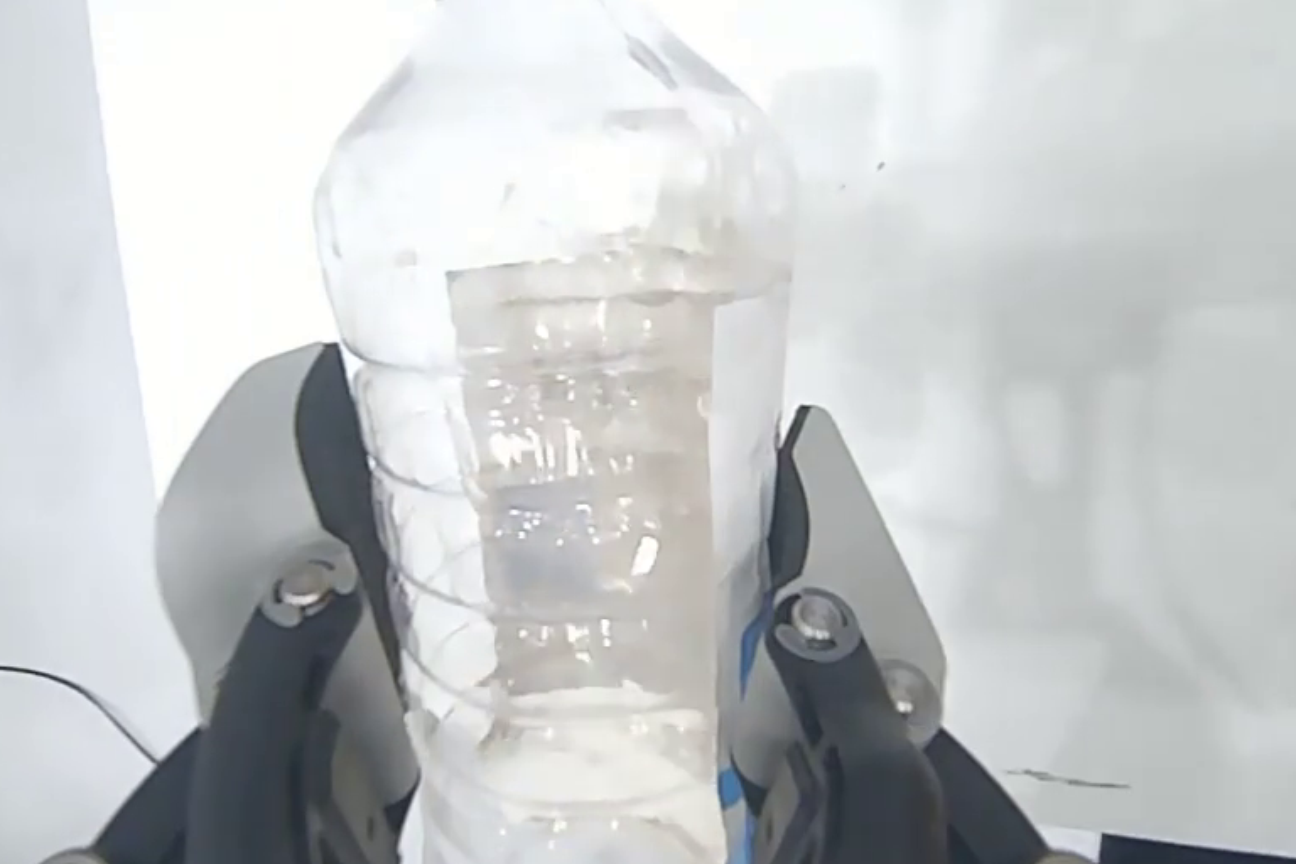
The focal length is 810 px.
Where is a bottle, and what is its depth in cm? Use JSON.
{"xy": [554, 215], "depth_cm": 8.9}
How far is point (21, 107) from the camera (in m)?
1.098
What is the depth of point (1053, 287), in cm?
22.4
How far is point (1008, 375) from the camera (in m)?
0.233
